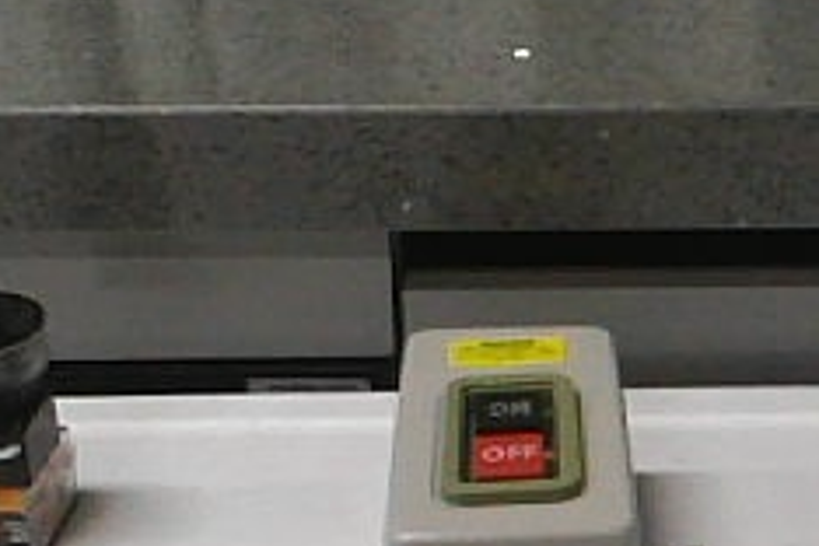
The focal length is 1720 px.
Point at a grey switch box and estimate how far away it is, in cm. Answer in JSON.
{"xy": [509, 463], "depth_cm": 41.2}
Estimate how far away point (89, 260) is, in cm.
53.6
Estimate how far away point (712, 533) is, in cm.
47.8
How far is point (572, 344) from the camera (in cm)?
47.0
